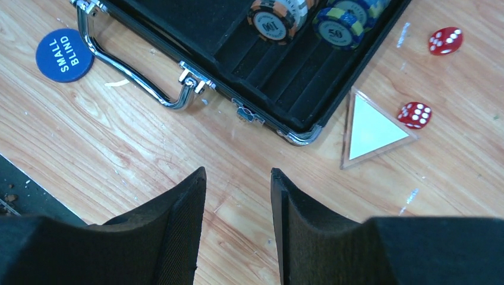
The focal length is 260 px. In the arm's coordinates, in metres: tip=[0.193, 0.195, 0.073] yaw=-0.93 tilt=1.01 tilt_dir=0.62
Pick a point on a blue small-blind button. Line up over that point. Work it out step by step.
Blue small-blind button: at (63, 56)
Spot straight below the gripper: (240, 175)
Gap right in the picture ≈ -0.151 m
Gap up in the picture ≈ 0.100 m
Picture right, in the arm's axes = (cos(yaw), sin(yaw)) = (cos(-0.93), sin(-0.93)) = (0.598, -0.802)
Picture up, in the arm's axes = (-sin(yaw), cos(yaw)) = (0.802, 0.598)
Move = gap right * picture right + gap up * picture up = -0.151 * (0.598, -0.802) + 0.100 * (0.802, 0.598) = (-0.010, 0.181) m
Goal = tip + move = (0.193, 0.195) + (-0.010, 0.181) = (0.183, 0.376) m
Length of the move = sqrt((-0.010)^2 + 0.181^2) = 0.181 m
Lined up to begin with (within 0.02 m)? 0.181 >= 0.02, so no
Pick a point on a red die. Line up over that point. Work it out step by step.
Red die: at (415, 113)
Spot straight below the gripper: (240, 175)
Gap right in the picture ≈ 0.141 m
Gap up in the picture ≈ 0.050 m
Picture right, in the arm's axes = (cos(yaw), sin(yaw)) = (cos(-0.93), sin(-0.93)) = (0.598, -0.802)
Picture up, in the arm's axes = (-sin(yaw), cos(yaw)) = (0.802, 0.598)
Move = gap right * picture right + gap up * picture up = 0.141 * (0.598, -0.802) + 0.050 * (0.802, 0.598) = (0.124, -0.083) m
Goal = tip + move = (0.193, 0.195) + (0.124, -0.083) = (0.317, 0.112) m
Length of the move = sqrt(0.124^2 + (-0.083)^2) = 0.149 m
Lined up to begin with (within 0.02 m)? 0.149 >= 0.02, so no
